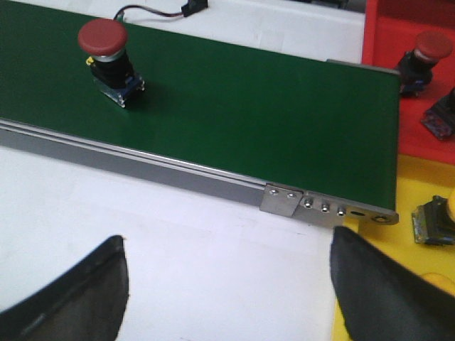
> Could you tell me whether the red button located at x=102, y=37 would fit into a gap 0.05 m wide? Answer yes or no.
Yes.
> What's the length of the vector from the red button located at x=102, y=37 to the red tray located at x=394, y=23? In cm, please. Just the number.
39.9
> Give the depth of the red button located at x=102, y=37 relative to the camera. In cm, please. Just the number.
27.9
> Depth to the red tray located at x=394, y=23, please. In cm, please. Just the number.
48.5
